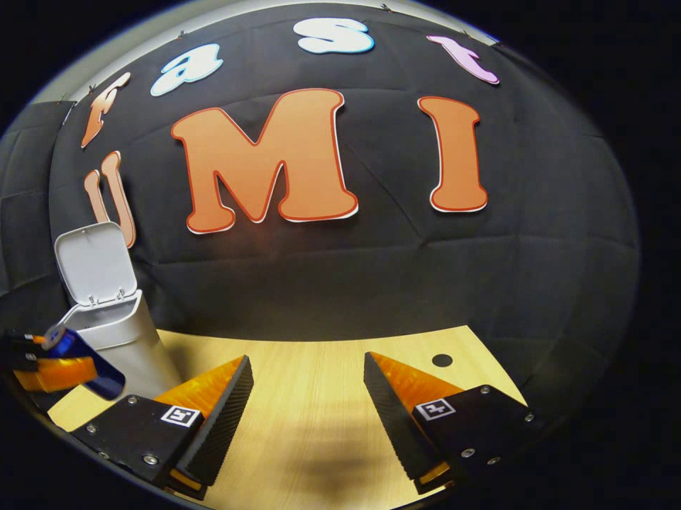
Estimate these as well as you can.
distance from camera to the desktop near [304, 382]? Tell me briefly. It's about 18.5 inches away.
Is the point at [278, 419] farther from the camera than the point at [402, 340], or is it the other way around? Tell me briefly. That would be the point at [402, 340].
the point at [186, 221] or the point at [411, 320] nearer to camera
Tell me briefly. I'd say the point at [186, 221].
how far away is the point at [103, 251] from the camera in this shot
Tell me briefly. 13.0 inches from the camera.
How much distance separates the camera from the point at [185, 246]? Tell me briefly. That's 20.4 inches.
